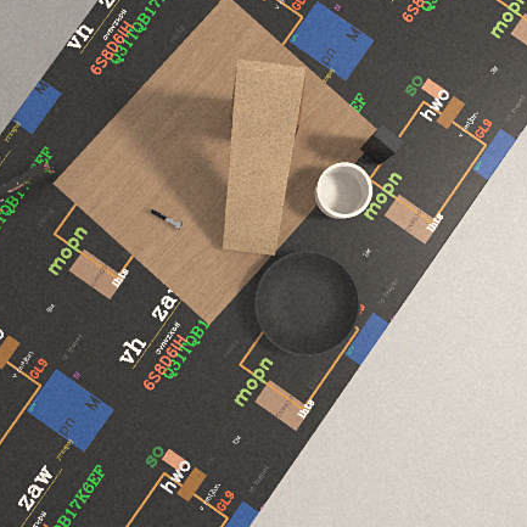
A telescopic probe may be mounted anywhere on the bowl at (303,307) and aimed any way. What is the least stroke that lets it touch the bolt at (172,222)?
Roughly 0.11 meters

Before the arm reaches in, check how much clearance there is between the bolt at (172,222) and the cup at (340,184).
Roughly 0.16 meters

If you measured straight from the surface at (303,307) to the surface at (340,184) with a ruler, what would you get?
Roughly 0.15 meters

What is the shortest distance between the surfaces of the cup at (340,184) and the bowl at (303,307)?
Roughly 0.04 meters

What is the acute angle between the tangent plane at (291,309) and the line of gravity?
Roughly 90°

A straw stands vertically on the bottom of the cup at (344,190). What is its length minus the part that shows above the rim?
Roughly 0.04 meters

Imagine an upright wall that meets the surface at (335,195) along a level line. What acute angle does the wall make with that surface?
Roughly 90°

